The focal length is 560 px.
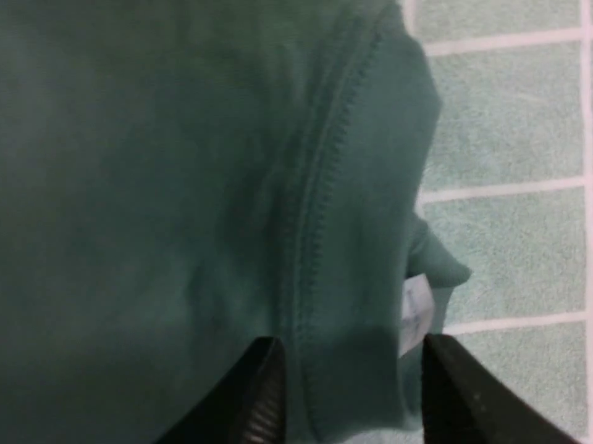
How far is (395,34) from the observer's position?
130 mm

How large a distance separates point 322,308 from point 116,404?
0.213ft

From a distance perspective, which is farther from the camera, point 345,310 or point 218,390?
point 345,310

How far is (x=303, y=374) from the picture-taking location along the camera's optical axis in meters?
0.133

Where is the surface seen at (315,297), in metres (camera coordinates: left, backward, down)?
(-0.005, -0.131, 0.018)

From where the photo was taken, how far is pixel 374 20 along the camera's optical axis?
129mm

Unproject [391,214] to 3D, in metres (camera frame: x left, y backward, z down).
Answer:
(-0.022, -0.129, -0.002)

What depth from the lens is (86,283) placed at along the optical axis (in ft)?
0.488

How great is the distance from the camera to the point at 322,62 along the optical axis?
0.130 meters

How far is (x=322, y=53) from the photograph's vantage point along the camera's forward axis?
0.427ft

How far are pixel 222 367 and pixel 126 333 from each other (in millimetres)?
27

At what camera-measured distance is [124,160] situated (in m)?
0.149

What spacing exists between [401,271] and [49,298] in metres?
0.091

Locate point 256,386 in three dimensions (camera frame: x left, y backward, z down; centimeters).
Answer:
(0.7, -9.2, 2.7)

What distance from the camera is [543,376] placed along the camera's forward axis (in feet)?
0.531

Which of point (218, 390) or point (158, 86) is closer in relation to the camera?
point (218, 390)

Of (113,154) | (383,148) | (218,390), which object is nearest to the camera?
(218,390)

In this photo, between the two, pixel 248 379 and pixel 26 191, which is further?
pixel 26 191

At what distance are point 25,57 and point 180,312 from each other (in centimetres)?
7.3

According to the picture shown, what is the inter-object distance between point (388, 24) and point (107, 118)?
0.241ft

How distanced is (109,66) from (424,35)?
0.269 ft

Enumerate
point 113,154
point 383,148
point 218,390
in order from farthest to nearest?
point 113,154 → point 383,148 → point 218,390

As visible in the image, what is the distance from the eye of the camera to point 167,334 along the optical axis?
5.92 inches
